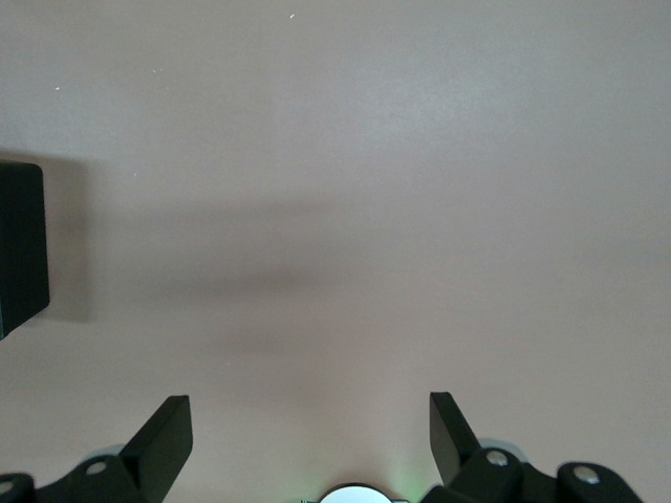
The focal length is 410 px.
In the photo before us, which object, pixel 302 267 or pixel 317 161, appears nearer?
pixel 317 161

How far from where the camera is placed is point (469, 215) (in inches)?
22.80

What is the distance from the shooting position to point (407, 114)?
21.54 inches

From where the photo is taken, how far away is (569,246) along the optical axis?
0.586 meters

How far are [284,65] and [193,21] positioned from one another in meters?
0.130

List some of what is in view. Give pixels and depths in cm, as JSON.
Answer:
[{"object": "box", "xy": [21, 246], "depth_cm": 54.4}]

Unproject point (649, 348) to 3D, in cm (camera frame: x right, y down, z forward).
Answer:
(48.2, 14.8, 62.2)

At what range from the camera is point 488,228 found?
58.4 cm

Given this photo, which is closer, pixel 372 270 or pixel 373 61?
pixel 373 61

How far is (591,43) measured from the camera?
51.8 cm

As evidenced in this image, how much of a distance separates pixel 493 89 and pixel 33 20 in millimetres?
614

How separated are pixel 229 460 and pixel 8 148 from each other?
59.5cm

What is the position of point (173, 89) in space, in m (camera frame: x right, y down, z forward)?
(-0.224, -0.222, 0.547)

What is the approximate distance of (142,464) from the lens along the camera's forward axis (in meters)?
0.114

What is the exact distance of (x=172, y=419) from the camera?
0.433 ft

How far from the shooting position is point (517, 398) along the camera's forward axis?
651mm

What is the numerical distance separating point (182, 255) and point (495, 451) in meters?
0.573
